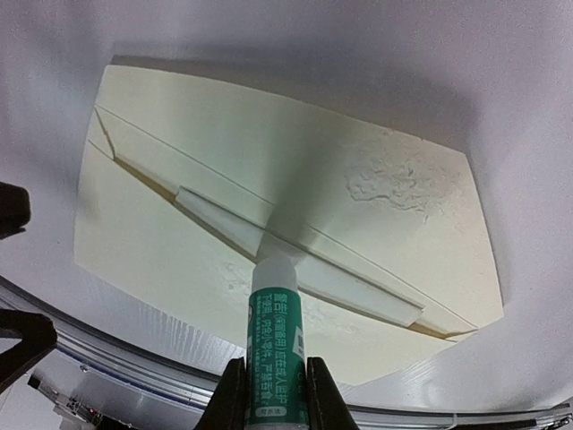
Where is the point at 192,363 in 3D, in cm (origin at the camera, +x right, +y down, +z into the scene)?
(-7.1, 12.1, 22.6)

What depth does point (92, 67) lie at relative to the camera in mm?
87

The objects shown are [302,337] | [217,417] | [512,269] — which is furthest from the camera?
[512,269]

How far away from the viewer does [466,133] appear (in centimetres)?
8.6

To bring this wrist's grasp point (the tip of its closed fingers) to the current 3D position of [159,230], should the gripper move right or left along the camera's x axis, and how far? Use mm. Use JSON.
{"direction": "left", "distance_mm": 53}

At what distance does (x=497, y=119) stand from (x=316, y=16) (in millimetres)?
66

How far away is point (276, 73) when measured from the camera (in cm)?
8.4

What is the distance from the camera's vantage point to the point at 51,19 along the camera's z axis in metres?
0.07

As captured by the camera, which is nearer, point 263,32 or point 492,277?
point 263,32

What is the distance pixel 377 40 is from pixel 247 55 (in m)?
0.04

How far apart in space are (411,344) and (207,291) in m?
0.12

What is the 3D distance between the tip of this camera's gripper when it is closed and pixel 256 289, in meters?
0.03

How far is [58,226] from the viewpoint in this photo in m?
0.14

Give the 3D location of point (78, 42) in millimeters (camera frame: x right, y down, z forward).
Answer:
(-72, -61, 81)

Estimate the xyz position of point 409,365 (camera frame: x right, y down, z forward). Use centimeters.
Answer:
(9.0, 10.4, 18.5)

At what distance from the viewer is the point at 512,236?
107 millimetres

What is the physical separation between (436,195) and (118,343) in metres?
0.26

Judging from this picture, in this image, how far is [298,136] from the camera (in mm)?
96

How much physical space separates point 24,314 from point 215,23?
0.13 metres

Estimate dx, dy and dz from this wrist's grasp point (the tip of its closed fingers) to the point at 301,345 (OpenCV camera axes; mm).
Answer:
(8, -10, 1)

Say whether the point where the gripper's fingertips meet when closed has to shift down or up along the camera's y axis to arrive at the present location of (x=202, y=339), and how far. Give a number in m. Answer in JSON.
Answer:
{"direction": "down", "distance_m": 0.031}

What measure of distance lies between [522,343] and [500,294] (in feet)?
0.27

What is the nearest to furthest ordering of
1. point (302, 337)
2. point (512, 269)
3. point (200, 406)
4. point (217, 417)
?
point (217, 417) < point (302, 337) < point (512, 269) < point (200, 406)

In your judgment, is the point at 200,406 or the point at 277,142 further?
the point at 200,406

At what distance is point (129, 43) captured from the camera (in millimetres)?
82

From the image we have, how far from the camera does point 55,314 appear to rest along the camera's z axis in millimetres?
219

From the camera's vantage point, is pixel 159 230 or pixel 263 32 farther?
pixel 159 230
